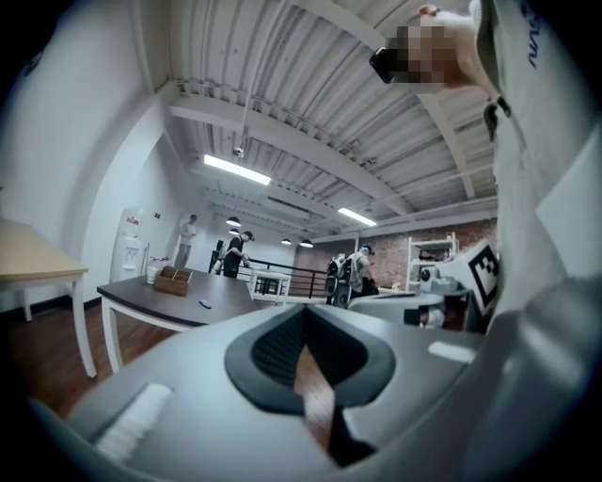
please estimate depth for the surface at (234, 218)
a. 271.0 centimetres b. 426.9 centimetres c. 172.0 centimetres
b
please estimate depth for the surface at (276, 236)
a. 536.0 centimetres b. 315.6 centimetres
a
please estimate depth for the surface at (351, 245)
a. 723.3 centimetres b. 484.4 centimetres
b
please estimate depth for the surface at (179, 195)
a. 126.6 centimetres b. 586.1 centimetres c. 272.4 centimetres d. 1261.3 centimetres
c
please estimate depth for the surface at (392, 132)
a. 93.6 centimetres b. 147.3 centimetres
b
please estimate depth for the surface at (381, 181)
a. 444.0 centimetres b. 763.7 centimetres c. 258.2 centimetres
c
